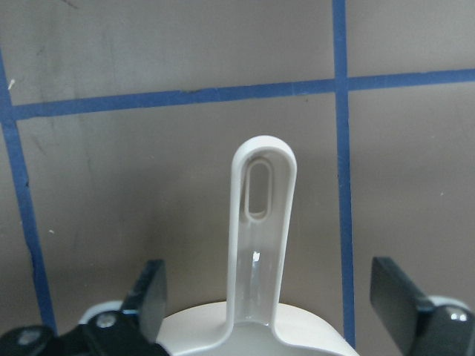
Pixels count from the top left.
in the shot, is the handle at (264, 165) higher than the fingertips Yes.
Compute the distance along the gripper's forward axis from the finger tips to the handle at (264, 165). 112 mm more.
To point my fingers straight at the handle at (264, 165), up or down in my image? Up, toward the handle at (264, 165).
